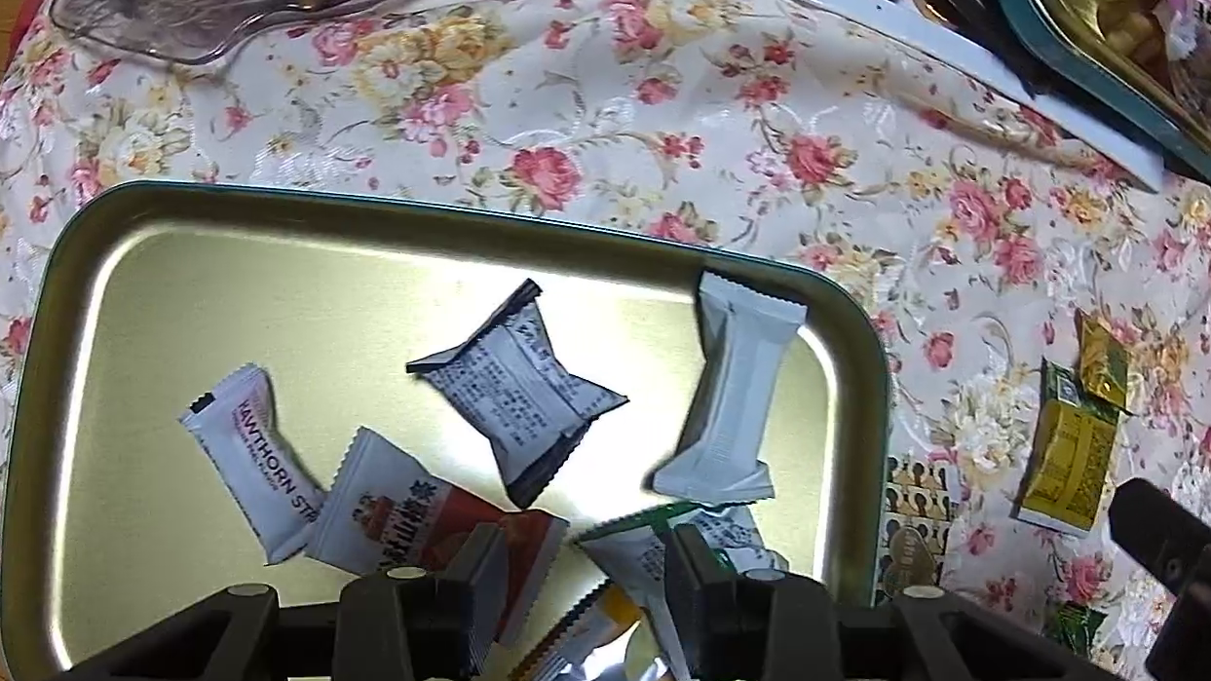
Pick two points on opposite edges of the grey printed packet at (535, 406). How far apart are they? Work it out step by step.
Physical span ≈ 5.3 cm
Edge pixels: (475, 331), (572, 452)
Span in pixels = √((572 - 475)² + (452 - 331)²) = 155 px
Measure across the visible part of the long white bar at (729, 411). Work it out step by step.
Physical span ≈ 7.8 cm
Edge pixels: (706, 504), (760, 293)
Span in pixels = √((760 - 706)² + (504 - 293)²) = 218 px
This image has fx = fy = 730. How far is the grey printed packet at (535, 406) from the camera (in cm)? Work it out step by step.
Depth = focal length × physical span / span in pixels = 730 × 5.3 / 155 = 25.0 cm
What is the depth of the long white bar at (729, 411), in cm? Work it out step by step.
Depth = focal length × physical span / span in pixels = 730 × 7.8 / 218 = 26.1 cm
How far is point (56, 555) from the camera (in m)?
0.220
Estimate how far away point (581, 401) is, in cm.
23.8
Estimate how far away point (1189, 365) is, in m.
0.291
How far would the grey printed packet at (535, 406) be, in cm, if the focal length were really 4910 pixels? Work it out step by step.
Depth = focal length × physical span / span in pixels = 4910 × 5.3 / 155 = 167.9 cm
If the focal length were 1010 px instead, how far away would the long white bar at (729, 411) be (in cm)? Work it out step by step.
Depth = focal length × physical span / span in pixels = 1010 × 7.8 / 218 = 36.1 cm
